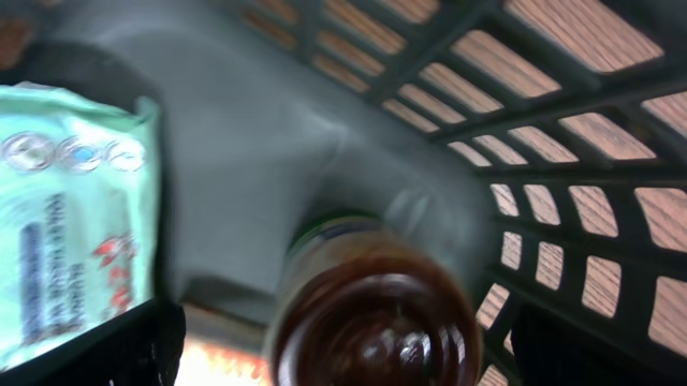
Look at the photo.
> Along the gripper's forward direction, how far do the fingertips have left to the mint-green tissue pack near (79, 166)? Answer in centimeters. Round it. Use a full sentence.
Moving straight along its axis, the tool tip reaches the level of the mint-green tissue pack near (79, 166) after 6 cm.
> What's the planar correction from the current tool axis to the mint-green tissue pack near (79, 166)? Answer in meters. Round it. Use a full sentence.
The sideways and vertical offset from the gripper's axis to the mint-green tissue pack near (79, 166) is 0.10 m to the left and 0.02 m up.
